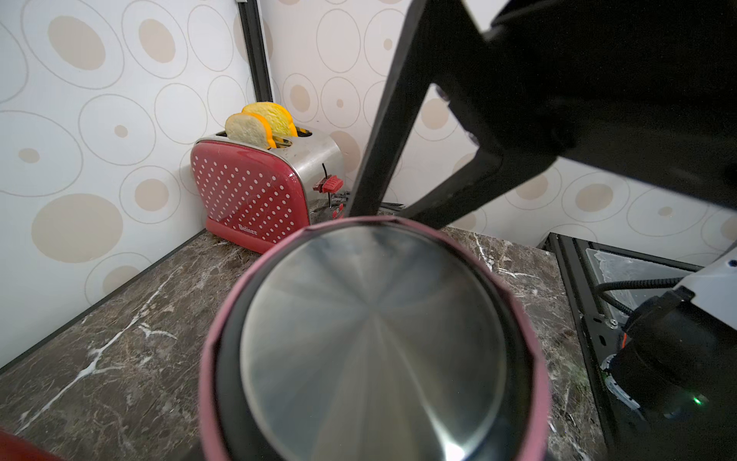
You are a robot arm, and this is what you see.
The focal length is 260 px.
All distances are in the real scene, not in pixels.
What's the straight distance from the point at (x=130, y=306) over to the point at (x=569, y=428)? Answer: 632 mm
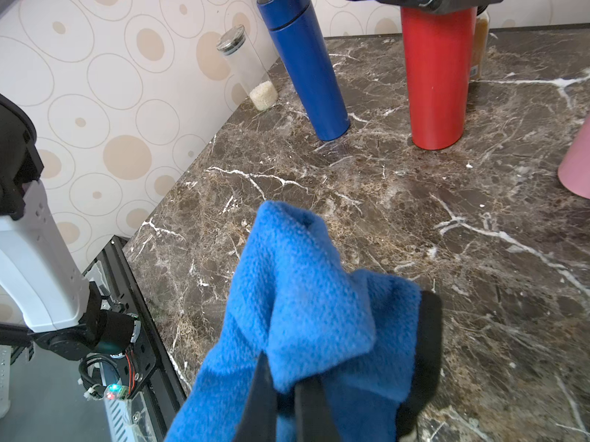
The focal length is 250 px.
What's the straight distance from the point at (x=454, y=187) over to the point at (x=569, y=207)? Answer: 103 mm
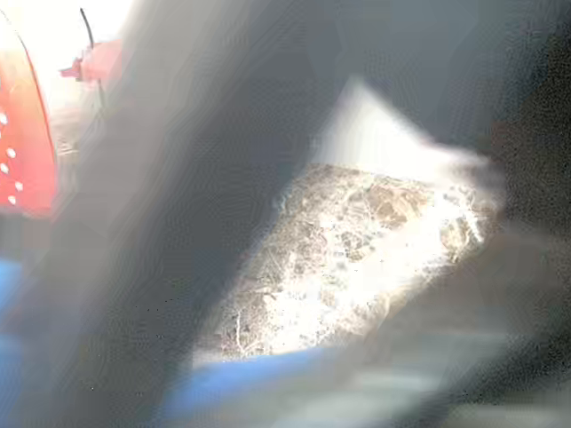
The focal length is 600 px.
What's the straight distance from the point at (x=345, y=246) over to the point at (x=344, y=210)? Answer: 56 mm
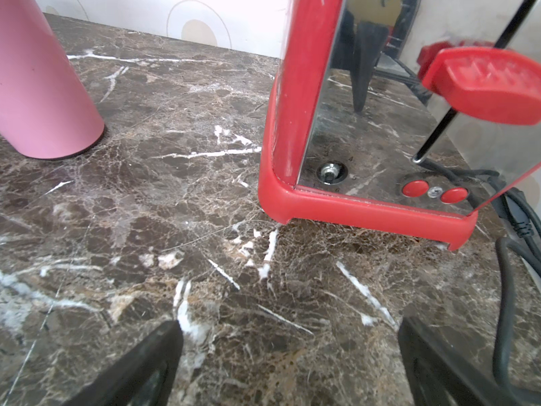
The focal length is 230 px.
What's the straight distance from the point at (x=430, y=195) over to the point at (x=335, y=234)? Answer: 76 mm
